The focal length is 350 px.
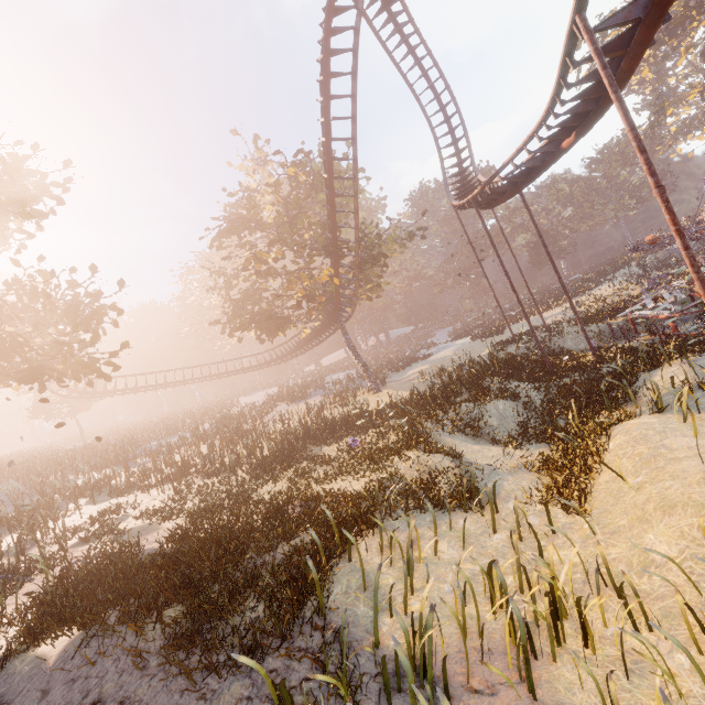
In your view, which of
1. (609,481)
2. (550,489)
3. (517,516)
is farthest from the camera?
(550,489)

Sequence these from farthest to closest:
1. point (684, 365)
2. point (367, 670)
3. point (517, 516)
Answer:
point (684, 365) → point (517, 516) → point (367, 670)

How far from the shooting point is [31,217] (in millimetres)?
13141

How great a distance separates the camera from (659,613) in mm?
5004

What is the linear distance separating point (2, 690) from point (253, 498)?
23.3 ft

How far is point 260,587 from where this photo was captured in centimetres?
684

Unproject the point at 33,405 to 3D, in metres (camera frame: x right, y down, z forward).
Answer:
(-33.81, 5.66, 37.38)

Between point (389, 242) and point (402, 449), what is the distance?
19.0 m

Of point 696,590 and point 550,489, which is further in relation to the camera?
point 550,489

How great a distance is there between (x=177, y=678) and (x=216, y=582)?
182 centimetres

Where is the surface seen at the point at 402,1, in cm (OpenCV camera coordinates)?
(293, -2051, 2061)

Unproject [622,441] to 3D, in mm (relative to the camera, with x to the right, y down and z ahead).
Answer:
(6905, 2264, 9000)

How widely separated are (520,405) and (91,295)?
17.7m

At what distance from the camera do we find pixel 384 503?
8.87m

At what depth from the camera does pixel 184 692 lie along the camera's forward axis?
5156 millimetres

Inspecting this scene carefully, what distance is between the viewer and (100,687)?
5723mm

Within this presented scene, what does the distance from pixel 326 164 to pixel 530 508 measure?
1813cm

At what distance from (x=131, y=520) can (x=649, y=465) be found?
16.8m

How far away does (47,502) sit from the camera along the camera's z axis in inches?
658

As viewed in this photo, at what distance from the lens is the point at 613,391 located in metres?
12.7

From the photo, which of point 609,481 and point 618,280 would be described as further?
point 618,280

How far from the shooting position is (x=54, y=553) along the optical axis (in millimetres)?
11656

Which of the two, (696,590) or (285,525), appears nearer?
(696,590)
